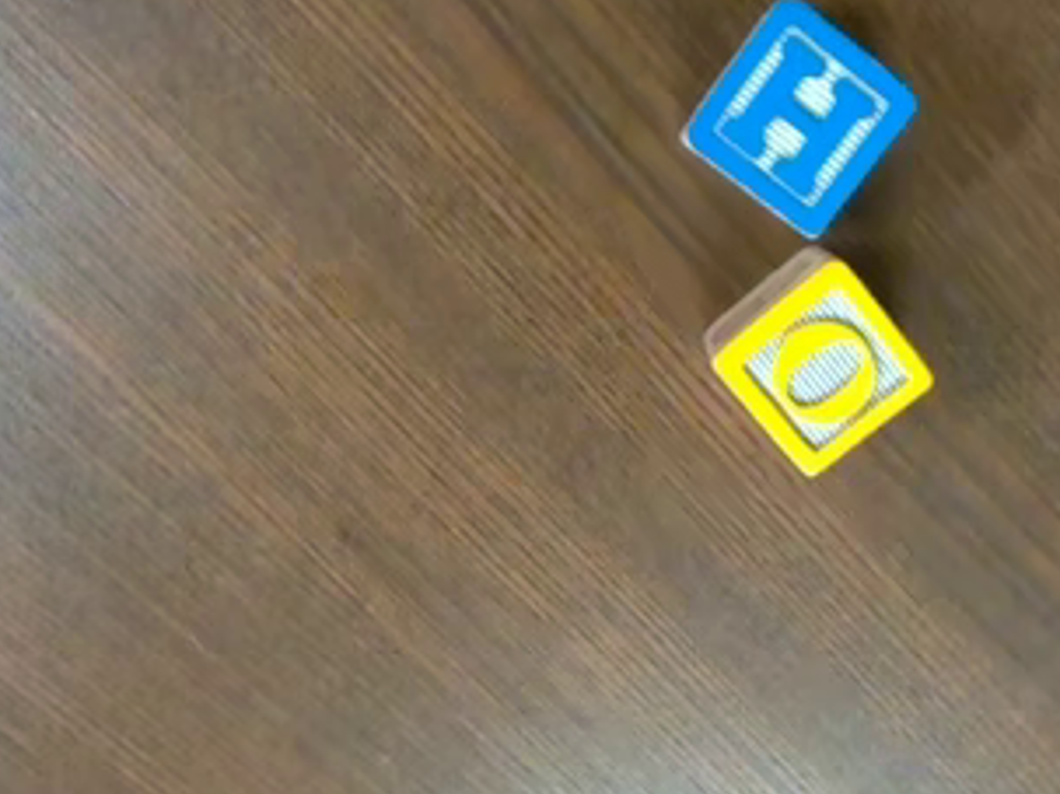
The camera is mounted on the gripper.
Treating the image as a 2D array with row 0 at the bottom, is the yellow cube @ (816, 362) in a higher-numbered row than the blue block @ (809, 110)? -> no
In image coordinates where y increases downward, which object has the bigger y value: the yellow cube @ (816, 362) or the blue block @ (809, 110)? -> the yellow cube
